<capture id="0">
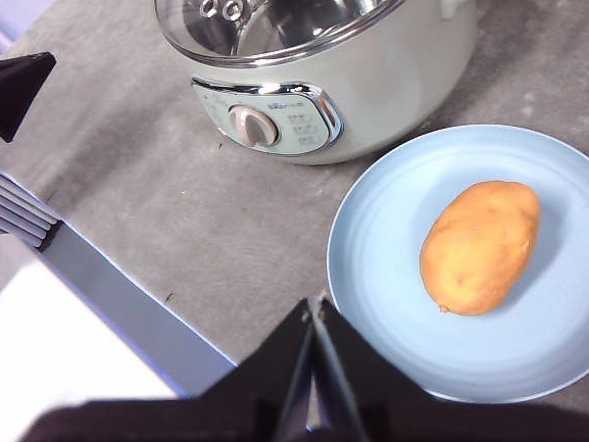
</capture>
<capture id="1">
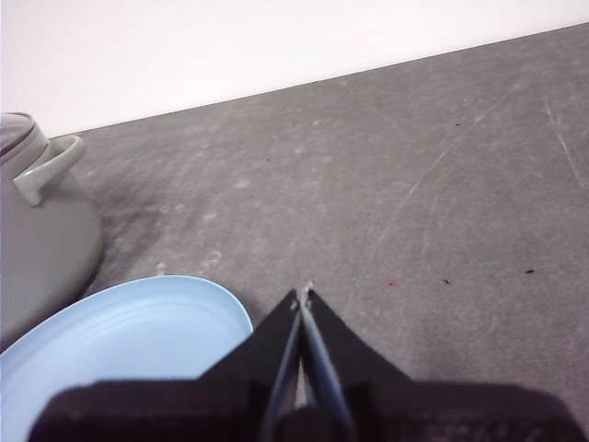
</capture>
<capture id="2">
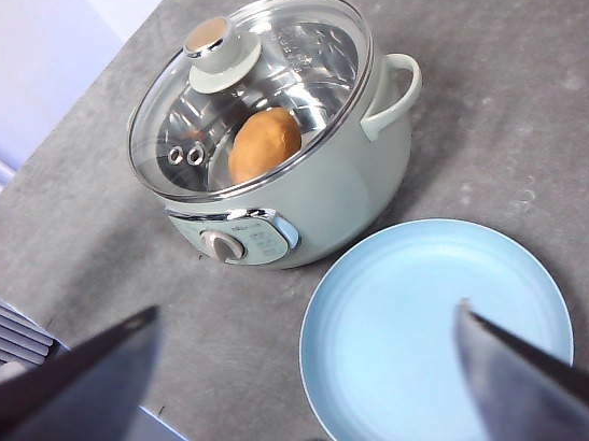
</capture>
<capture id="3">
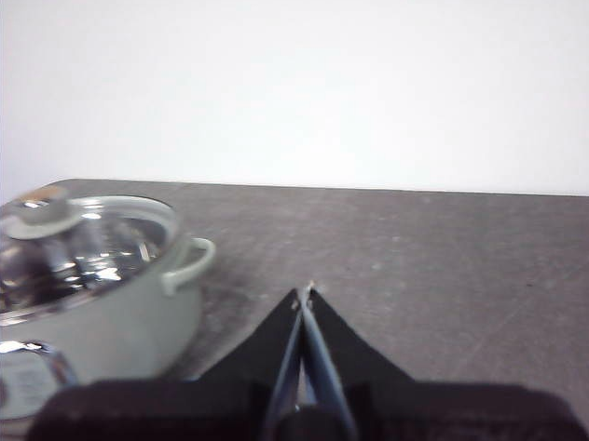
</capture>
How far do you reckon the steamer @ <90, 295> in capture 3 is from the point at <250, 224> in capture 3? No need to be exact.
Around 40 cm, point to point.
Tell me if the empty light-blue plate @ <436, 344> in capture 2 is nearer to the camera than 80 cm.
Yes
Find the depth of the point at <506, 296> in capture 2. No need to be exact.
I'd say 37 cm.
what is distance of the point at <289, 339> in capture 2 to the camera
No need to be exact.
Around 43 cm.
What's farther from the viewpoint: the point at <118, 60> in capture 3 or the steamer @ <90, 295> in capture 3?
That's the point at <118, 60> in capture 3.
